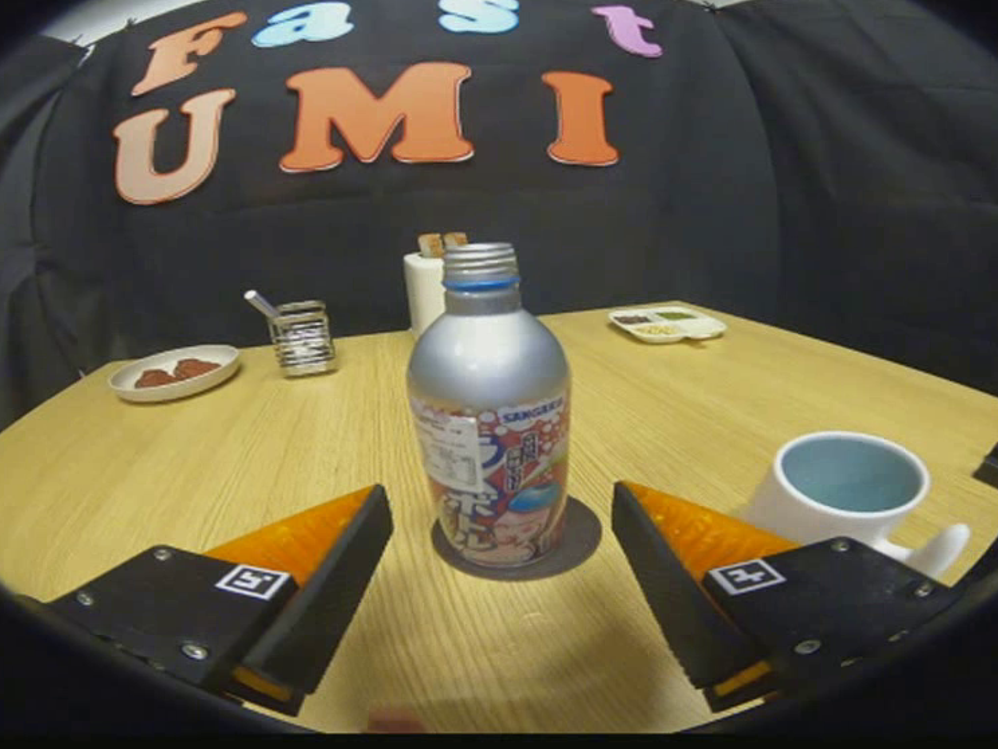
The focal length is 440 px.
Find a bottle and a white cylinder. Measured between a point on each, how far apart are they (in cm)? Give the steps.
Bottle: at (491, 418), depth ~ 15.6 cm
White cylinder: at (423, 290), depth ~ 49.7 cm
Gap in the image plane ~ 12.3 cm
Depth gap = 49.7 - 15.6 = 34.1 cm
Distance = sqrt(gap in the image plane**2 + depth gap**2) = sqrt(12.3**2 + 34.1**2) = 36.3 cm
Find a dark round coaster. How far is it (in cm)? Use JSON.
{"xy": [576, 537], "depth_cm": 19.6}
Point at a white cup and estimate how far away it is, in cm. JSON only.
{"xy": [845, 493], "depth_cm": 13.2}
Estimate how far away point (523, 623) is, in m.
0.14
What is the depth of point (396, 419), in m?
0.35
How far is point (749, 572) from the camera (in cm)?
7.1
